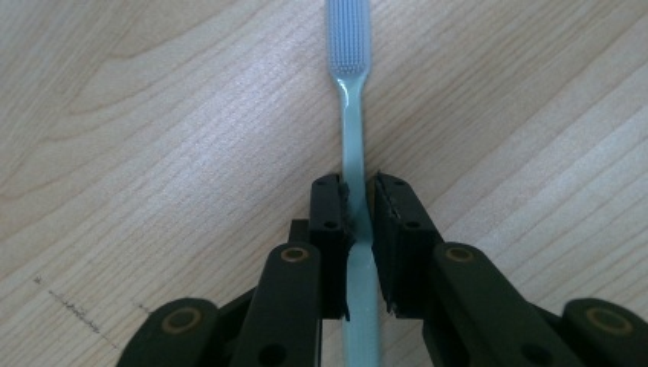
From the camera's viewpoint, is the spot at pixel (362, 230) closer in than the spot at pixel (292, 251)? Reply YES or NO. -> NO
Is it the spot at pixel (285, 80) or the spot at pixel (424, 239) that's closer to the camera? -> The spot at pixel (424, 239).
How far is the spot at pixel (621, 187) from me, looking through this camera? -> It's 107 millimeters away.
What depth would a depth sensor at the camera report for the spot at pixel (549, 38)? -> Estimated at 96 millimeters.
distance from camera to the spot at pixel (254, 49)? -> That's 98 millimeters.
